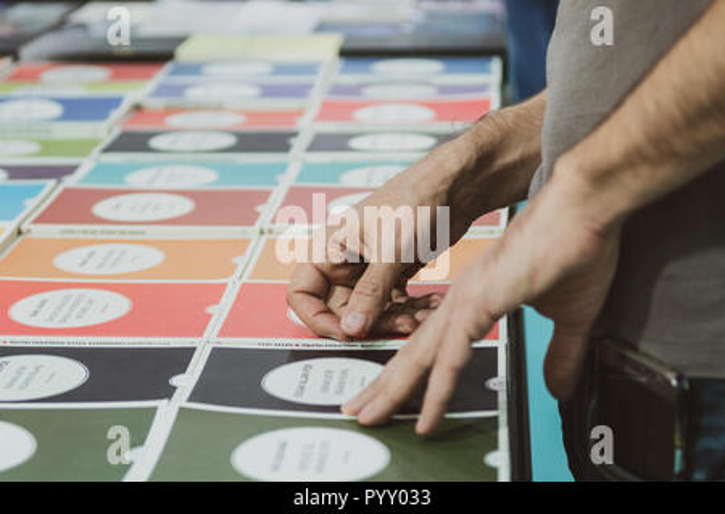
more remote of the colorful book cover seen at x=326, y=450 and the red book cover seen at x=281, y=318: red book cover
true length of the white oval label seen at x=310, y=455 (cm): 8.5
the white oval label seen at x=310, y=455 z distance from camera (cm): 85.3
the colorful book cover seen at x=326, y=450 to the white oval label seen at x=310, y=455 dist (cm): 1.0
